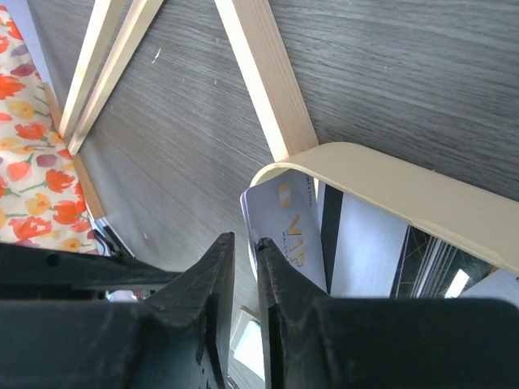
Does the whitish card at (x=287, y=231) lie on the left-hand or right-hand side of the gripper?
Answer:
right
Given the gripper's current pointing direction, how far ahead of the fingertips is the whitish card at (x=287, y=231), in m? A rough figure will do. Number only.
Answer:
0.01
